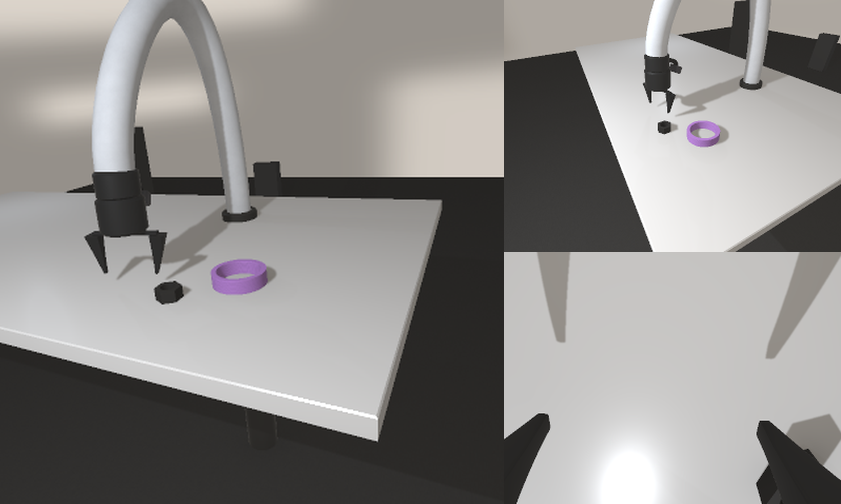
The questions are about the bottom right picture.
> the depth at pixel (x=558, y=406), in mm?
144 millimeters.
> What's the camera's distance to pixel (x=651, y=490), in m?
0.172 meters.
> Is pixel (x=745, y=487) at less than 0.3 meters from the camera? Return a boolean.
True
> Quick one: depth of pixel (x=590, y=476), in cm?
16.6 centimeters.
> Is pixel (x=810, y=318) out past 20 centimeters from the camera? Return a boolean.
False
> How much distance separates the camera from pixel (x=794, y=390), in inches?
5.6 inches.
